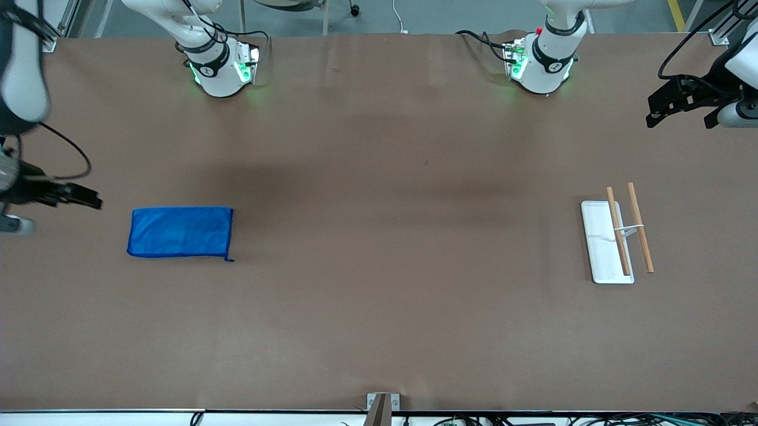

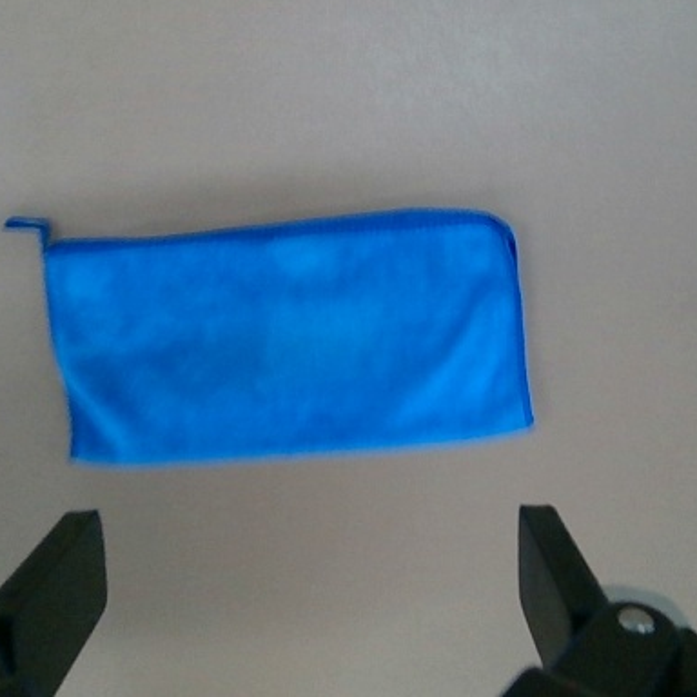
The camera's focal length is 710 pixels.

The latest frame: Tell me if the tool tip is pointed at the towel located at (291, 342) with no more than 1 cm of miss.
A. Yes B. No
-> B
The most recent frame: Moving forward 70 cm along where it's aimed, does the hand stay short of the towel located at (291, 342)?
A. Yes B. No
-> B
